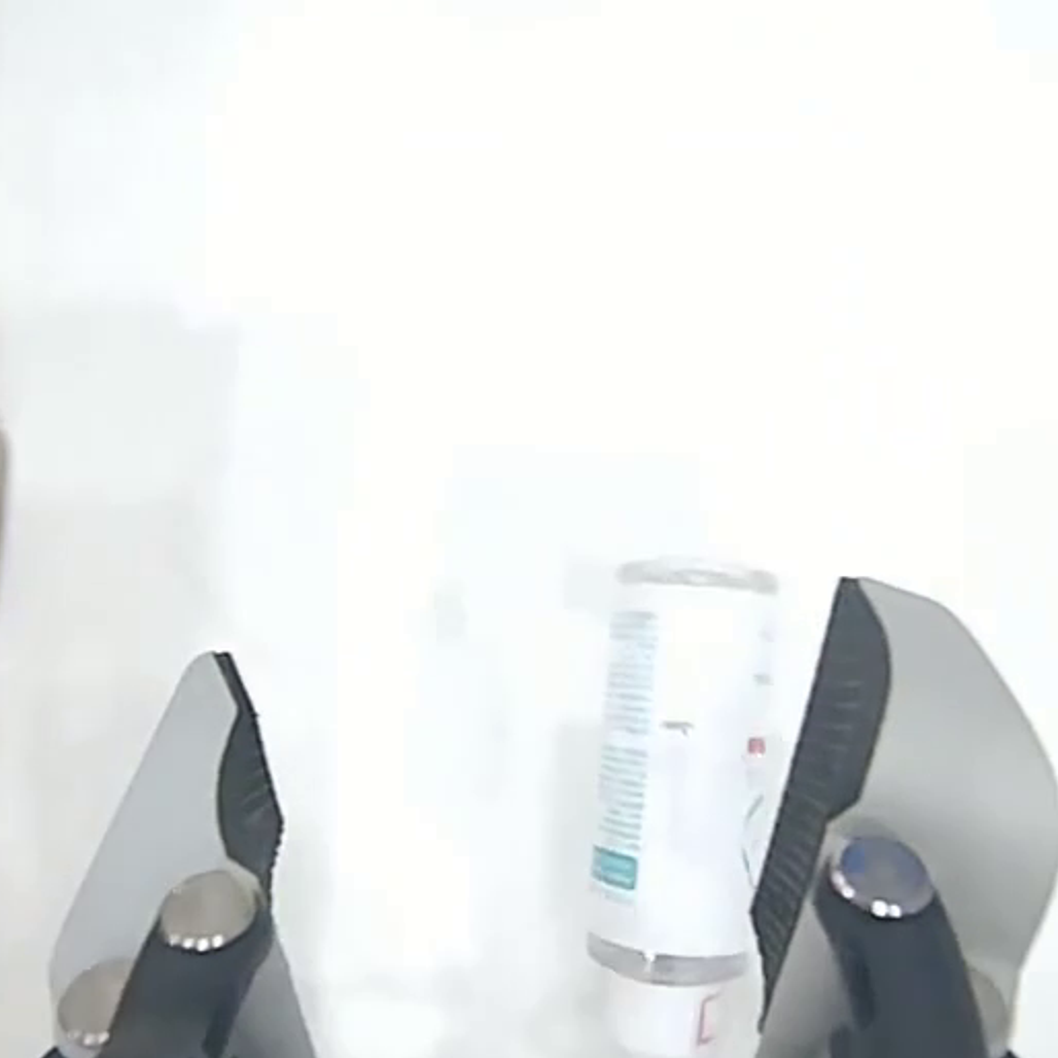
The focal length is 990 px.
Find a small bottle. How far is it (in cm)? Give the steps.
Location: (674, 799)
Endpoints: (653, 1056), (701, 563)
Apparent size = √((701 - 653)² + (1056 - 563)²) = 495 px
True size ≈ 11.6 cm
Depth = focal length × true size / apparent size = 990 × 11.6 / 495 = 23.2 cm
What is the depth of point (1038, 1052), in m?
0.236
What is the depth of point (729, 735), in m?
0.220
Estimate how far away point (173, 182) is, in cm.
28.5
